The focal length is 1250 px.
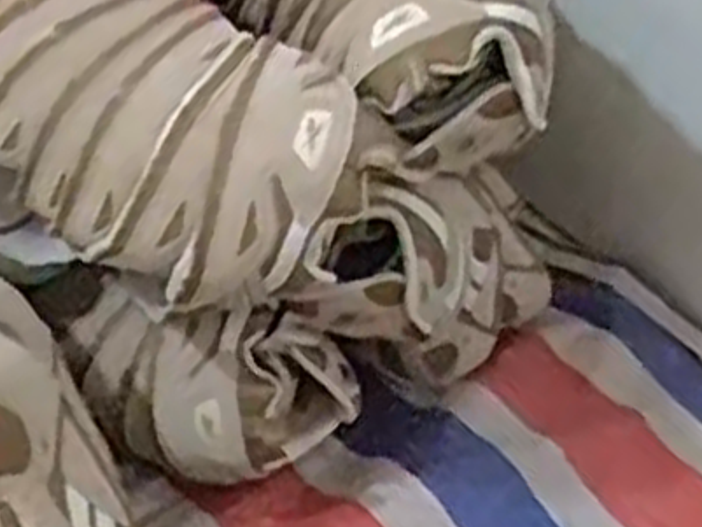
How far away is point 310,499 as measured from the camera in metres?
0.841

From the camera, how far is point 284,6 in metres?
0.846

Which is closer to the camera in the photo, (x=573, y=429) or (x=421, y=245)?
(x=421, y=245)

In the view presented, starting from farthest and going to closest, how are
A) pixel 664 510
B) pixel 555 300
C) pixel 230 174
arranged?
pixel 555 300, pixel 664 510, pixel 230 174

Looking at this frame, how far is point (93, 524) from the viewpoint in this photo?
72.3 centimetres

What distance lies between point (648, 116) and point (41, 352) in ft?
1.660

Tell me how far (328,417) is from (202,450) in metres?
0.103

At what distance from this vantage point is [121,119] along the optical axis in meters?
0.698

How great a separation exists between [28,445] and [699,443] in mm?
499

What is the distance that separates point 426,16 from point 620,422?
35.8cm

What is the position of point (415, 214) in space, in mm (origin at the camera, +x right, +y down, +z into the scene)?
(41, -31, 789)

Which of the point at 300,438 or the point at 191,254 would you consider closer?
the point at 191,254

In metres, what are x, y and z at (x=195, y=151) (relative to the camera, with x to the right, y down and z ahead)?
(-0.084, -0.060, 0.678)

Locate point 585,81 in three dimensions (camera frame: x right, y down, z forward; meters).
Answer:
(0.188, -0.146, 1.003)

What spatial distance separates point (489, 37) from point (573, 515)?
342 millimetres

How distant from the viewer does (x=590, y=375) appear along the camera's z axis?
37.63 inches

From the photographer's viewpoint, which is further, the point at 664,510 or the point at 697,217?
the point at 697,217

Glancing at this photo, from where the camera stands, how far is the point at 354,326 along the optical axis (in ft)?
2.720

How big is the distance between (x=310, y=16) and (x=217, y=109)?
0.161 metres

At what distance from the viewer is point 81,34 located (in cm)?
73.2

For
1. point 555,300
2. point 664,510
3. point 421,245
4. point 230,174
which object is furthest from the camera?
point 555,300

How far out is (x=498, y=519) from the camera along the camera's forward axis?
2.789ft

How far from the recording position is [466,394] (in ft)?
3.002
